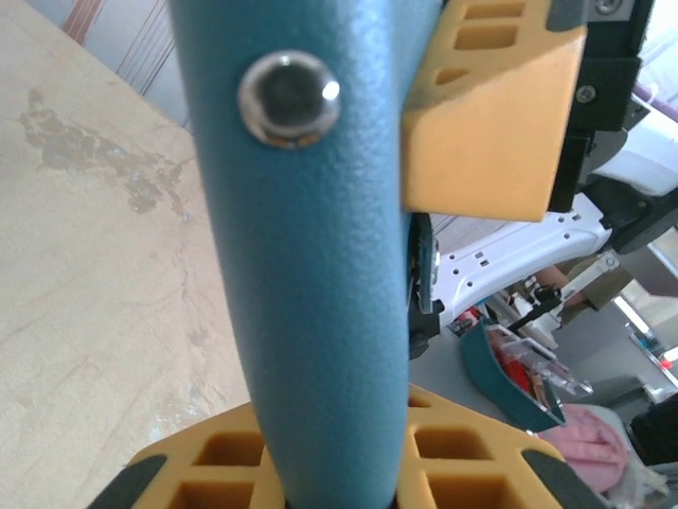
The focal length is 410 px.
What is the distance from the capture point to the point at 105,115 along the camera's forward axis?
49.2 cm

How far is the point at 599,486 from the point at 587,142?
4.959ft

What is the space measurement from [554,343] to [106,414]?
1.34 m

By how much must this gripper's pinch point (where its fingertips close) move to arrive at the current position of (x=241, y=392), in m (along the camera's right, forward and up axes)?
(-0.087, 0.284, -0.095)

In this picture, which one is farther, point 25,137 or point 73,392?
point 25,137

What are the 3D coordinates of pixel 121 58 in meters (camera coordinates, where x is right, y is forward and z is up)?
(-0.323, 0.619, 0.292)

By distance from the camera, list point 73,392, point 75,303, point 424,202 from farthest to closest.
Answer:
point 75,303 → point 73,392 → point 424,202

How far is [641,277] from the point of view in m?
0.94

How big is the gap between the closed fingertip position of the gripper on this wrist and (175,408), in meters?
0.28

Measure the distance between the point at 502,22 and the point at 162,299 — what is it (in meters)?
0.37

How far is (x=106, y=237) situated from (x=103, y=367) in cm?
13.2

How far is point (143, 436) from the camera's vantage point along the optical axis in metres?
0.29

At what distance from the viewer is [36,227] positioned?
33.4 cm

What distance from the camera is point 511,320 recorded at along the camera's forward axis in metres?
1.23

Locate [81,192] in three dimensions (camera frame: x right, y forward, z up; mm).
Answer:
(-242, 391, 57)

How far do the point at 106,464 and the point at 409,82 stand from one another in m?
0.30

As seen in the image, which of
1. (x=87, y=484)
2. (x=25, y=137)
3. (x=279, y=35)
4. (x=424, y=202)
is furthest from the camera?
(x=25, y=137)

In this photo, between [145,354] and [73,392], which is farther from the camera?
[145,354]

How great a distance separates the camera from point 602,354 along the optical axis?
2.90m

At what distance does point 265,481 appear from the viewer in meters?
0.06

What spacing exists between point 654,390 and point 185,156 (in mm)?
3632

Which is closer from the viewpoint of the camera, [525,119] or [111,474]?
[525,119]

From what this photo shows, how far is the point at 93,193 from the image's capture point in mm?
401

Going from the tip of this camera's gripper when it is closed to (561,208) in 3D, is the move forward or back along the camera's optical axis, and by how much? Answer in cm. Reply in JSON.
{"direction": "forward", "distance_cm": 3.4}

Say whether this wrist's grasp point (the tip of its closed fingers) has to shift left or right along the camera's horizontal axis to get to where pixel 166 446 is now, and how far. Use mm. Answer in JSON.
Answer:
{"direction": "left", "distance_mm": 28}

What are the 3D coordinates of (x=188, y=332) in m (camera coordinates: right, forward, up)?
(-0.135, 0.378, -0.074)

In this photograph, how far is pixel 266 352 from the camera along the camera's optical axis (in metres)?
0.05
